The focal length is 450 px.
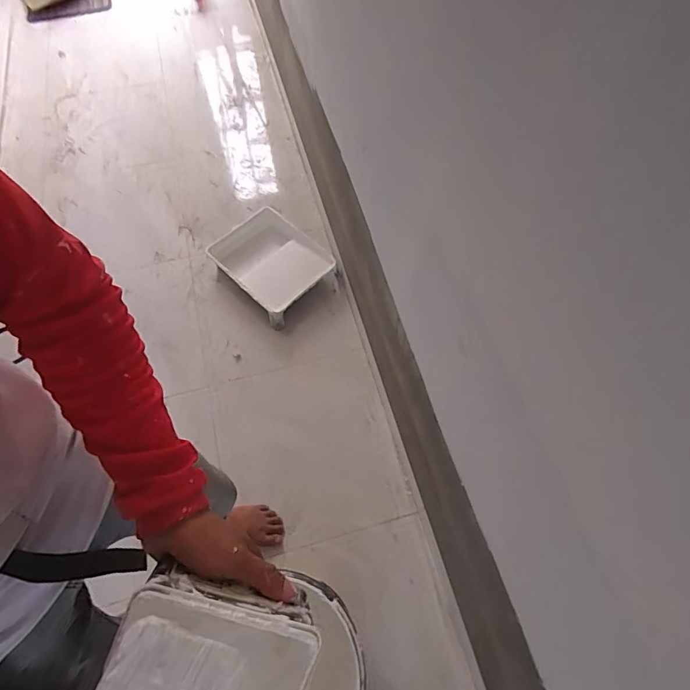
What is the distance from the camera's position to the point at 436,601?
1.069 m

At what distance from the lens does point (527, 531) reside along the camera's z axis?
0.560 meters

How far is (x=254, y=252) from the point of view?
1540 mm

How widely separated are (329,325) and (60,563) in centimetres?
107.4

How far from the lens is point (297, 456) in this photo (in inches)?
47.83

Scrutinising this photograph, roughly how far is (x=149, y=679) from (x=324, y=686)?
54.2 centimetres

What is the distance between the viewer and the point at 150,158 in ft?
5.943

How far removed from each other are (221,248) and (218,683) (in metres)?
1.446

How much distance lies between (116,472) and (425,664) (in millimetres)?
987

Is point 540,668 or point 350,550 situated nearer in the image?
point 540,668

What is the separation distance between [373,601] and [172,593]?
91.9 cm

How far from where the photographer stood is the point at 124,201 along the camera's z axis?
1746 mm

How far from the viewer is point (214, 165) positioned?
1792 millimetres

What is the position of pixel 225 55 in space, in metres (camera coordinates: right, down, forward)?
(-0.631, -1.527, 2.353)

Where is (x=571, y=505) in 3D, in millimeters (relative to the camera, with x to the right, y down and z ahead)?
(255, 182, 503)

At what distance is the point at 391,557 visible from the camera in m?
1.121

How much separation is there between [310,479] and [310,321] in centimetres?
49.3

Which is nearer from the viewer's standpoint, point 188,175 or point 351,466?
point 351,466

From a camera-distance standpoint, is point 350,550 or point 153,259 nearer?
point 350,550

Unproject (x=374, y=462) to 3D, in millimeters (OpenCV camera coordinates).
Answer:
(82, 319, 1213)

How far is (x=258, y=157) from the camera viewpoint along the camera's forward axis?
1.806 metres

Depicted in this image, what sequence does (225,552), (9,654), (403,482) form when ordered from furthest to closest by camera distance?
(403,482), (9,654), (225,552)

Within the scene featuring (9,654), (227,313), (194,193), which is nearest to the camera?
(9,654)
